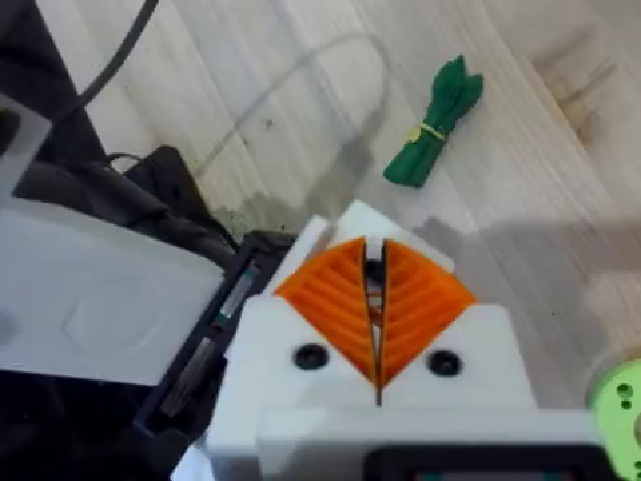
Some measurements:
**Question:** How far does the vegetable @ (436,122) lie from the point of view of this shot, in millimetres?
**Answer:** 345

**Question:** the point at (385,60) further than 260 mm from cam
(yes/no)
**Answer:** Yes

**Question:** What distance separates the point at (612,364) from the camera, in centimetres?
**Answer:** 32

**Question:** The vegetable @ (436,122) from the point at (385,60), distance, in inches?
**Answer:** 3

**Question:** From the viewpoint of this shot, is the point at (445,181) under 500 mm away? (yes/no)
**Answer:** Yes

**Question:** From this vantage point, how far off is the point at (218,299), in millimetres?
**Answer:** 206

